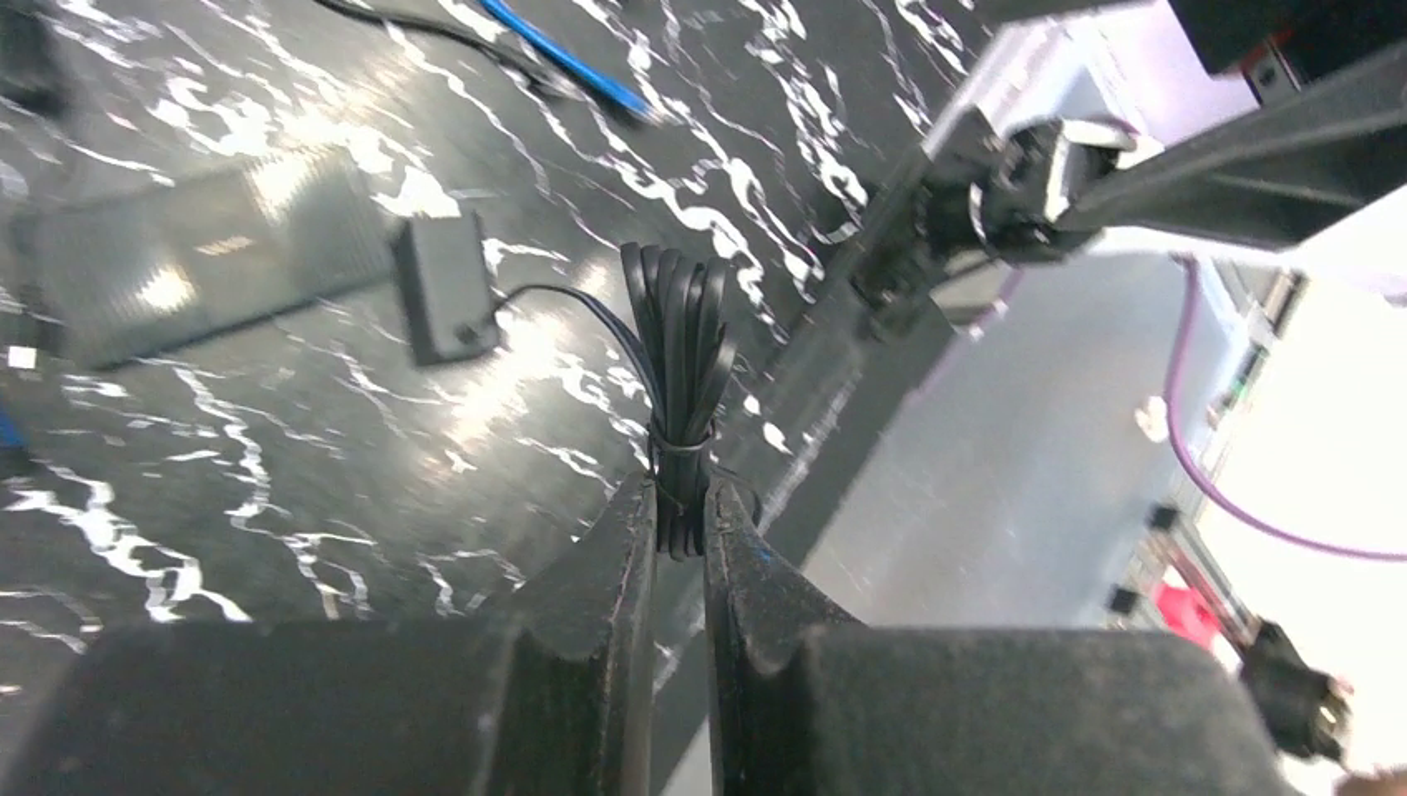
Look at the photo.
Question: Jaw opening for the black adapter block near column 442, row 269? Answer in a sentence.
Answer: The black adapter block near column 442, row 269 is approximately 4.8 cm in width.

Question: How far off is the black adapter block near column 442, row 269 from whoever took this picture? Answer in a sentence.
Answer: In camera coordinates, the black adapter block near column 442, row 269 has a depth of 39.0 cm.

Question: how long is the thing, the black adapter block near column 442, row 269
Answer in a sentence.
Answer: Physically, the black adapter block near column 442, row 269 is about 7.7 cm in length.

